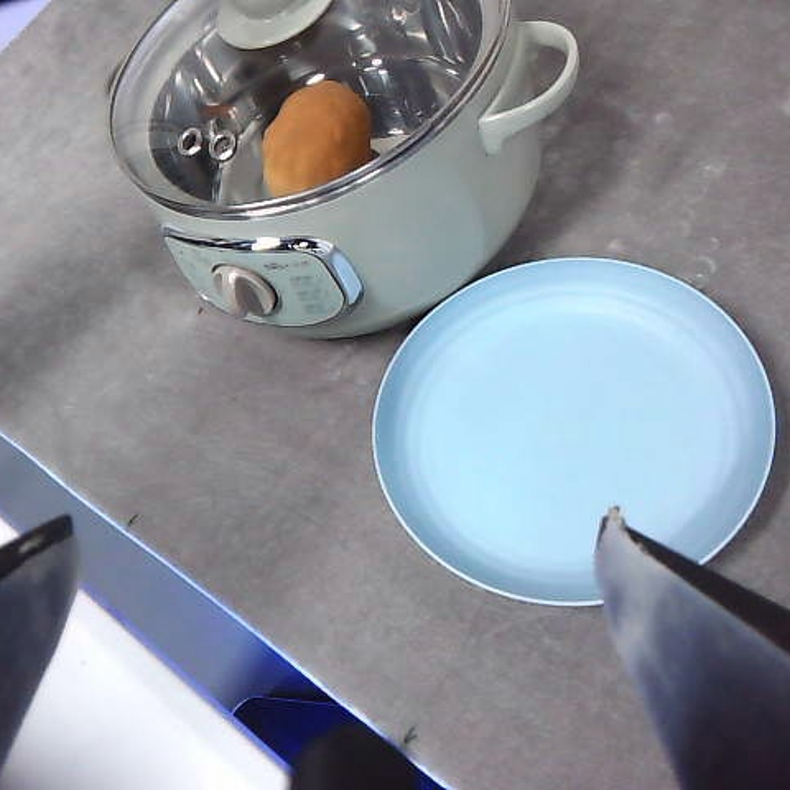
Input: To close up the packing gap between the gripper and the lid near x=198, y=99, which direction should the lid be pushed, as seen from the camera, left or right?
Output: right
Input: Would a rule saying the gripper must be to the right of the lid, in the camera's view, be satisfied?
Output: yes
